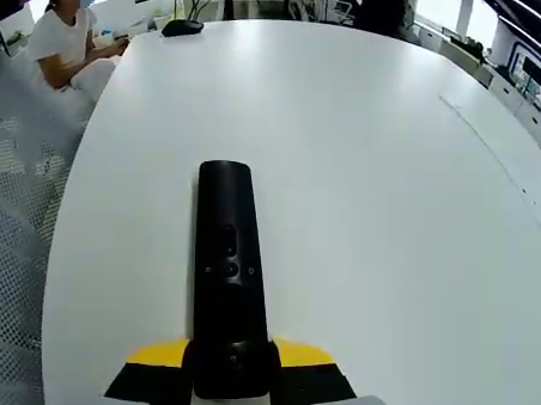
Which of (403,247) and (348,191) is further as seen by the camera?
(348,191)

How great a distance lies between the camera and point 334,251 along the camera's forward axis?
0.156m

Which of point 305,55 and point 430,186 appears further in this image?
point 305,55

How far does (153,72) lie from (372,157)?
1.055 ft

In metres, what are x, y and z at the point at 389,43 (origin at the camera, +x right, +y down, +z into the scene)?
(0.386, -0.494, 0.600)

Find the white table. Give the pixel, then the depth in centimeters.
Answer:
(389, 180), 20.3 centimeters

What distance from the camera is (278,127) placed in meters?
0.233

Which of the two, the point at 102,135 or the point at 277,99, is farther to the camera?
the point at 277,99

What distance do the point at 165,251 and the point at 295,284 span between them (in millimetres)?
82

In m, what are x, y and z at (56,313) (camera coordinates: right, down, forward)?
(-0.136, 0.070, 0.106)

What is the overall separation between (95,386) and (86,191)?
15.3 cm

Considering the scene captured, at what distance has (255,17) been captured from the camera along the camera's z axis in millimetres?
2032

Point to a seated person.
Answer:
(72, 24)

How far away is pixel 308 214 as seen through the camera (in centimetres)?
17.3

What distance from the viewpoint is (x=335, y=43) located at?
47.1 centimetres

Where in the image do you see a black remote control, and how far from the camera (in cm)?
(225, 264), 12.5 cm

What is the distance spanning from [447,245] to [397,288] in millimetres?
70

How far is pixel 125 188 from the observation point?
173 mm

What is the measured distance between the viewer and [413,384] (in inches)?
4.11

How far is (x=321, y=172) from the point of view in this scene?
0.653ft
